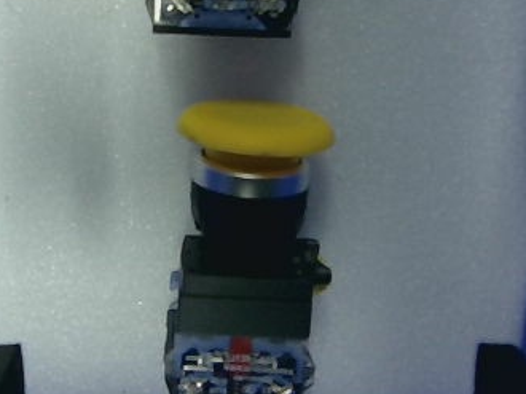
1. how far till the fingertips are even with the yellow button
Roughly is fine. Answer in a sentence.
I'd say 2 centimetres.
